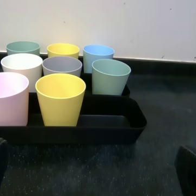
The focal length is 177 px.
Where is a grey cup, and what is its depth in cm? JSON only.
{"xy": [62, 65], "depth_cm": 36.2}
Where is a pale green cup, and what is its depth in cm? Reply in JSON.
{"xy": [111, 75], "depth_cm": 31.1}
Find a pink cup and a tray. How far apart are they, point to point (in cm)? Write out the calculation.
Pink cup: at (2, 98), depth ≈ 23.2 cm
Tray: at (109, 116), depth ≈ 34.6 cm
Offset in the image plane ≈ 16.2 cm
Depth offset = 34.6 − 23.2 = 11.4 cm
Distance = √(offset in the image plane² + depth offset²) = √(16.2² + 11.4²) = 19.8 cm
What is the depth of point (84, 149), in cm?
27.9
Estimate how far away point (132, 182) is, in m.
0.237
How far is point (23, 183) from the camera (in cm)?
22.4
